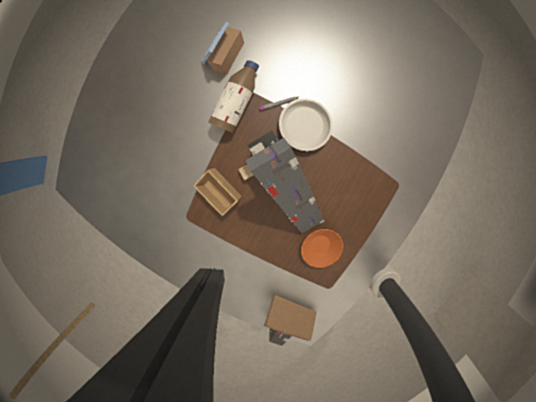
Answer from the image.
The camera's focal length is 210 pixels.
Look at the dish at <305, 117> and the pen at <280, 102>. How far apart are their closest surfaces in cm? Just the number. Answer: 1.1
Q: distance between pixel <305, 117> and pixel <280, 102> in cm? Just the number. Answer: 6.0
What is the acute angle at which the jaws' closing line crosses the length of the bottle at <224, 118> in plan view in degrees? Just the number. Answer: 65
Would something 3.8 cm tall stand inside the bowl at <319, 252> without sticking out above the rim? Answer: nope
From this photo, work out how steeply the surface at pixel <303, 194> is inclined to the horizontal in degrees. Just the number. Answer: 45
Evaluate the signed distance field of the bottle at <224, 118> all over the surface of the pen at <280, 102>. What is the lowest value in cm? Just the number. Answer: 2.8
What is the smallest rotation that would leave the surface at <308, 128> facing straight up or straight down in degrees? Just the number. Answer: 0
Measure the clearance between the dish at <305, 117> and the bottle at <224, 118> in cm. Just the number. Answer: 7.1
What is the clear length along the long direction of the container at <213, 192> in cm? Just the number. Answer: 8.2
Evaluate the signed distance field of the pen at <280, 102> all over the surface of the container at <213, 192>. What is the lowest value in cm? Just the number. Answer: 15.8
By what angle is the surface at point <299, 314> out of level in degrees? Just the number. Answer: 59
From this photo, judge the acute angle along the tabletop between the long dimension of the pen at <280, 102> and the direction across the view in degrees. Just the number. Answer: 20
